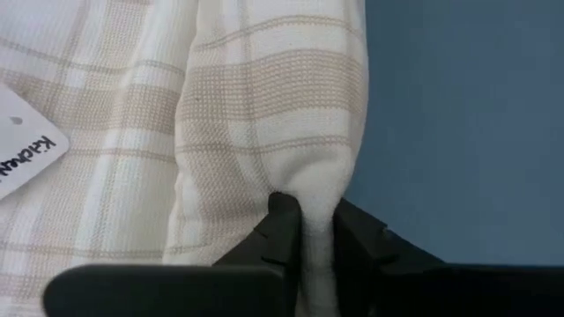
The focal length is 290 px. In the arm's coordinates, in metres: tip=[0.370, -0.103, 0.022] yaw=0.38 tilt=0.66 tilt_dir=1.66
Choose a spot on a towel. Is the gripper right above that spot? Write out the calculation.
Towel: at (318, 198)
Going straight down, the gripper lands at: (310, 211)
Gap right in the picture ≈ -0.002 m
Gap up in the picture ≈ 0.003 m
Picture right, in the arm's axes = (cos(yaw), sin(yaw)) = (cos(0.38), sin(0.38)) = (0.929, 0.371)
Picture up, in the arm's axes = (-sin(yaw), cos(yaw)) = (-0.371, 0.929)
Move = gap right × picture right + gap up × picture up = -0.002 × (0.929, 0.371) + 0.003 × (-0.371, 0.929) = (-0.003, 0.002) m
Target = tip + move = (0.370, -0.103) + (-0.003, 0.002) = (0.367, -0.101) m
Length of the move = √((-0.003)² + 0.002²) = 0.004 m
Lined up (within 0.02 m)? 0.004 < 0.02, so yes
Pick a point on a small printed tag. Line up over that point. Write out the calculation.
Small printed tag: at (21, 144)
Going straight down, the gripper lands at: (310, 211)
Gap right in the picture ≈ -0.119 m
Gap up in the picture ≈ 0.029 m
Picture right, in the arm's axes = (cos(yaw), sin(yaw)) = (cos(0.38), sin(0.38)) = (0.929, 0.371)
Picture up, in the arm's axes = (-sin(yaw), cos(yaw)) = (-0.371, 0.929)
Move = gap right × picture right + gap up × picture up = -0.119 × (0.929, 0.371) + 0.029 × (-0.371, 0.929) = (-0.121, -0.017) m
Target = tip + move = (0.370, -0.103) + (-0.121, -0.017) = (0.249, -0.120) m
Length of the move = √((-0.121)² + (-0.017)²) = 0.122 m
Lined up to begin with (within 0.02 m)? 0.122 ≥ 0.02, so no
